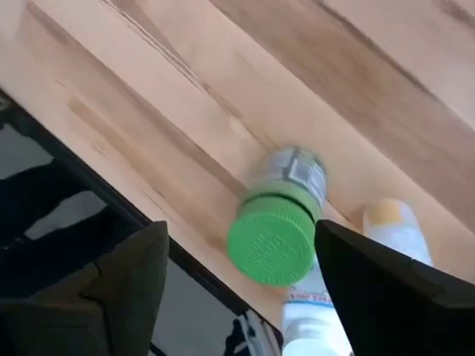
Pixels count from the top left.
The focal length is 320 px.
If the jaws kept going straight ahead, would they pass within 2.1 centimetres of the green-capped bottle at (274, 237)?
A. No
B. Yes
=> A
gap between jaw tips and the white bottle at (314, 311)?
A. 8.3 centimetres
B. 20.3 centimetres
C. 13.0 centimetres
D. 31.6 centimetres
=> C
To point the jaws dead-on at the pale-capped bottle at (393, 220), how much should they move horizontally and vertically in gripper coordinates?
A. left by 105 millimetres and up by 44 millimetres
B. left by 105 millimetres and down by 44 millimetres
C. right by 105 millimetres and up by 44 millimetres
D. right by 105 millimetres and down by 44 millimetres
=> D
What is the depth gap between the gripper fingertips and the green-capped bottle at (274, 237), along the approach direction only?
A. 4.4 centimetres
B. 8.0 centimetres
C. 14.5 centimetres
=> A
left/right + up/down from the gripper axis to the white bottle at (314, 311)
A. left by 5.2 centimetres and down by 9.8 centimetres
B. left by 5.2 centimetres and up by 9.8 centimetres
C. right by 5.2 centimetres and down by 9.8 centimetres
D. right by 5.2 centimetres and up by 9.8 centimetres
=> C
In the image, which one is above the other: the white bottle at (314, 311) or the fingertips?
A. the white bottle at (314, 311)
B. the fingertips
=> B
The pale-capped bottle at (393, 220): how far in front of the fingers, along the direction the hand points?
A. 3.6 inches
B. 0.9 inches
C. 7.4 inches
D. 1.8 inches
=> A
